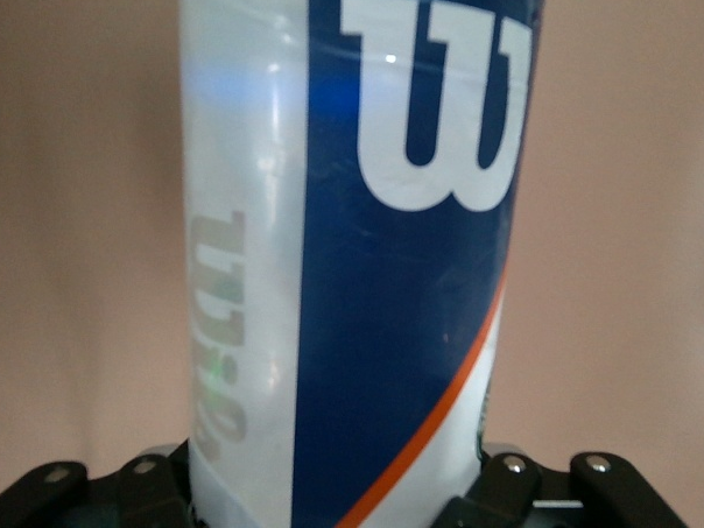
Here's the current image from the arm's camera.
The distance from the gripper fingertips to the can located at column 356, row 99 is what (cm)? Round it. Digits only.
12
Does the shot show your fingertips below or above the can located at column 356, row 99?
below
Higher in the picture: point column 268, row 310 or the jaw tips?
point column 268, row 310
